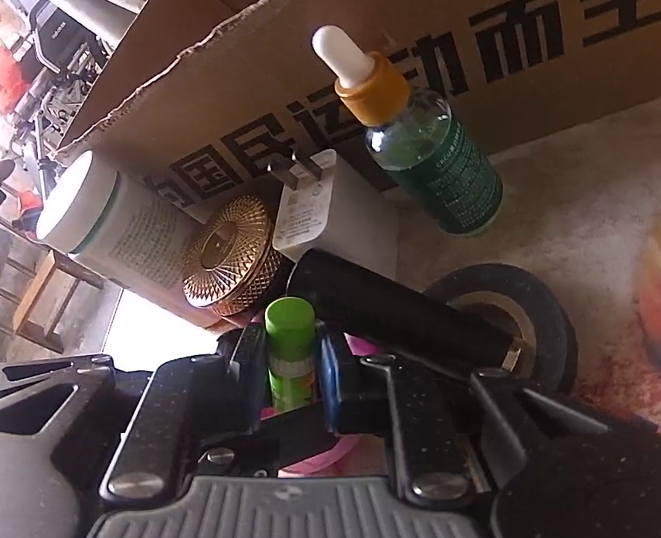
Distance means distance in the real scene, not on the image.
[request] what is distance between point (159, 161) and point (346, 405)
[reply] roughly 0.192 metres
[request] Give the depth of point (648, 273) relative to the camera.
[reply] roughly 0.148 metres
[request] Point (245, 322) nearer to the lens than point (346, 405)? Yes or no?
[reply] no
